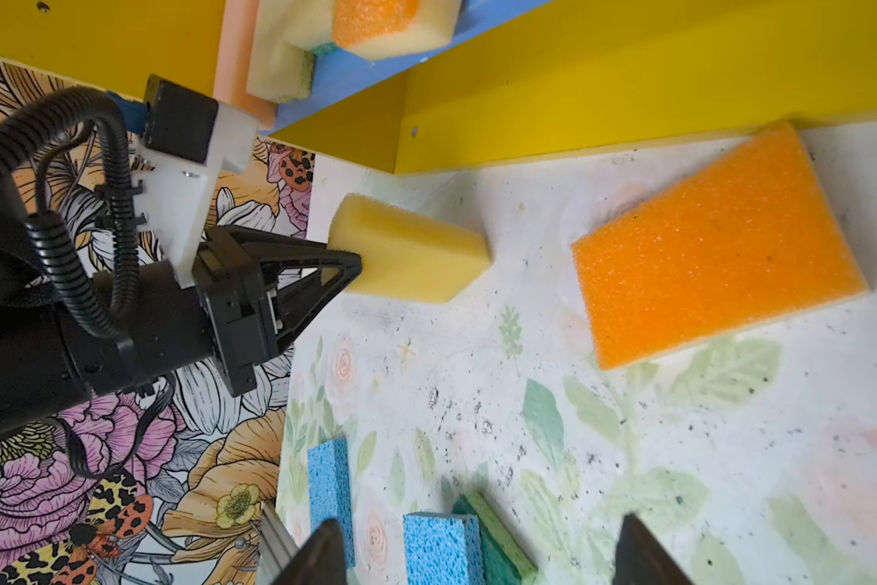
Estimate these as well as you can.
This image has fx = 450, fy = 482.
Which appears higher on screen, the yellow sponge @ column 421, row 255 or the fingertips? The yellow sponge @ column 421, row 255
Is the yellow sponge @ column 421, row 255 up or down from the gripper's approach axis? down
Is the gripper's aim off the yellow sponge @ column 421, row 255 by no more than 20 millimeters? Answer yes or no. No
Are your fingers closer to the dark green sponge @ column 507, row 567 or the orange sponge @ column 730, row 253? orange sponge
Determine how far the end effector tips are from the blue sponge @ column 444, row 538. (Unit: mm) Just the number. 235
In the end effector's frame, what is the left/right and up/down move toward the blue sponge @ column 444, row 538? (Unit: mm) left by 20, down by 190
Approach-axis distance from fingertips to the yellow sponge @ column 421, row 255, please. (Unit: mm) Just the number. 233
